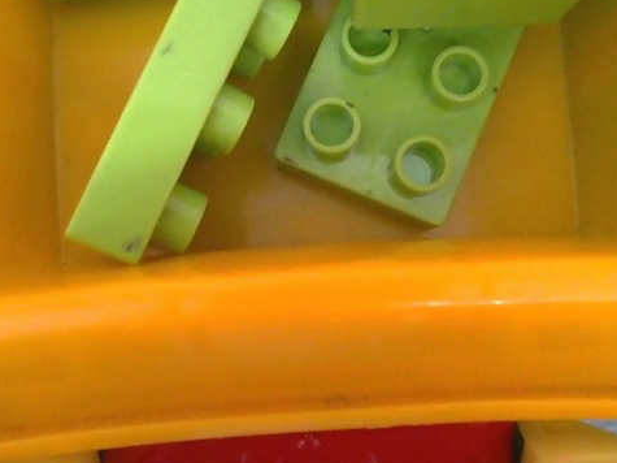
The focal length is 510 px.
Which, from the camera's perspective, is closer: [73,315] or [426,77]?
[73,315]

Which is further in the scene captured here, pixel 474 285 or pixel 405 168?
pixel 405 168

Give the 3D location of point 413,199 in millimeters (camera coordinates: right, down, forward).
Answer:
(18, -5, 86)

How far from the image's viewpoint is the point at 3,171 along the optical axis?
79 mm

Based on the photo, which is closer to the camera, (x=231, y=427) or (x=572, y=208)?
(x=231, y=427)

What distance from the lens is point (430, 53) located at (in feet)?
0.29

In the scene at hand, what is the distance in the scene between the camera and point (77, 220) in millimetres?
64

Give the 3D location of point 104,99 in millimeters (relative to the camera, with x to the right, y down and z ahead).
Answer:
(-39, -25, 96)

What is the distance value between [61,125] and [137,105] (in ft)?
0.13

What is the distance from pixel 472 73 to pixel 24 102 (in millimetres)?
76

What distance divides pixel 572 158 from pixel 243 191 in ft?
0.21

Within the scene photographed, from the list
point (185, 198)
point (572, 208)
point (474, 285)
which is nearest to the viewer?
point (474, 285)

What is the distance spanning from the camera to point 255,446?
6.8 cm

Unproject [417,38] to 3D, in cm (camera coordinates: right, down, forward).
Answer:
(1.9, -3.3, 8.7)

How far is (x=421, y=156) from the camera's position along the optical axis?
3.39 inches

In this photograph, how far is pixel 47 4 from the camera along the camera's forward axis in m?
0.10

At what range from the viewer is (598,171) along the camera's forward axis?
89mm

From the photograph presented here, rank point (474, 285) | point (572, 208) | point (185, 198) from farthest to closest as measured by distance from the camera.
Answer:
point (572, 208) > point (185, 198) > point (474, 285)

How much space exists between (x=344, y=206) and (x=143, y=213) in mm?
41

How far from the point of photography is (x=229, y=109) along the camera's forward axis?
0.07 m

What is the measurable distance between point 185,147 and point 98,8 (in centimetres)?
5.1

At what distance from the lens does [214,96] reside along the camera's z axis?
6.7cm

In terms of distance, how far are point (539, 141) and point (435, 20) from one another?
35 mm
